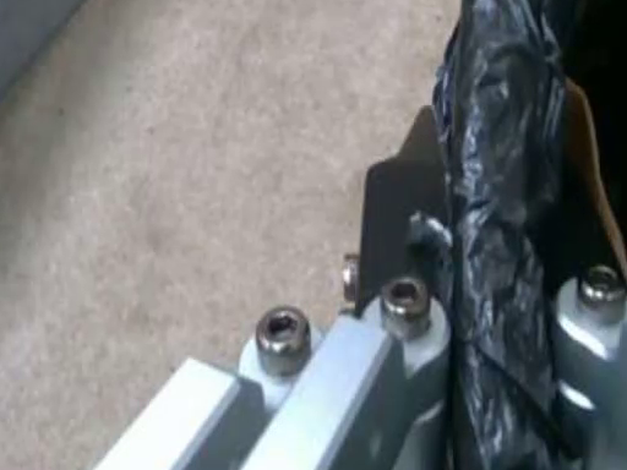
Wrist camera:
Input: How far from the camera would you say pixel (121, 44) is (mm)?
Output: Looks like 580 millimeters.
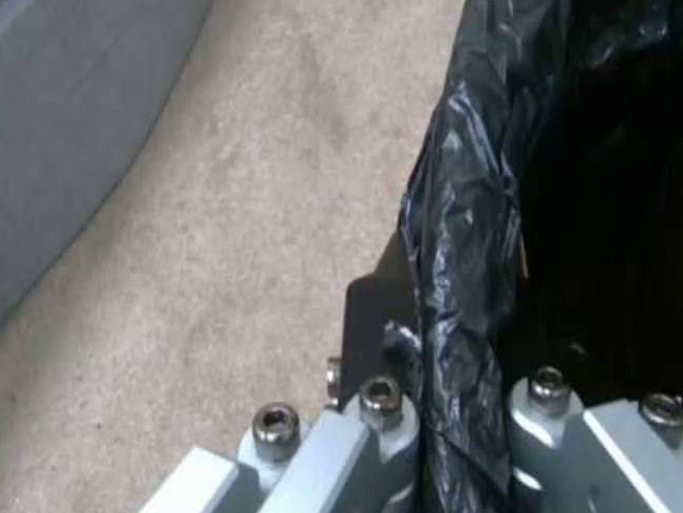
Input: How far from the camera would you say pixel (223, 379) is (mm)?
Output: Looks like 452 millimeters.
